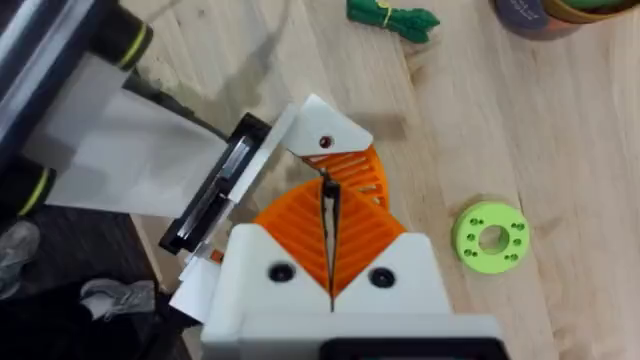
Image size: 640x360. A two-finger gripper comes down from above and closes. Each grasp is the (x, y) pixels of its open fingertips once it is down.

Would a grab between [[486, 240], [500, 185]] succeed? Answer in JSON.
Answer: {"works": true}

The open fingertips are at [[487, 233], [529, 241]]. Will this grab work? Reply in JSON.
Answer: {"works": true}

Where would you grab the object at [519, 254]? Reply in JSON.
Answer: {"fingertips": [[459, 270], [485, 235]]}

